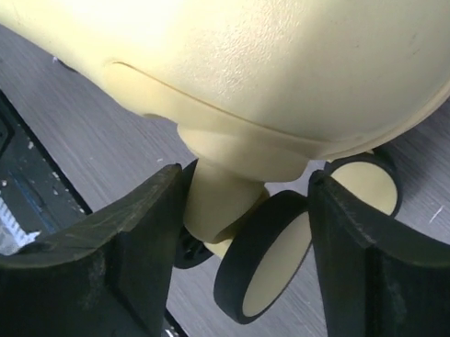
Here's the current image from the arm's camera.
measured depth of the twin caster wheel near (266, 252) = 137 millimetres.
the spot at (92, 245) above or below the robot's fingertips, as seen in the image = Below.
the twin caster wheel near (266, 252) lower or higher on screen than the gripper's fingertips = Lower.
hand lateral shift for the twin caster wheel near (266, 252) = 8 millimetres right.
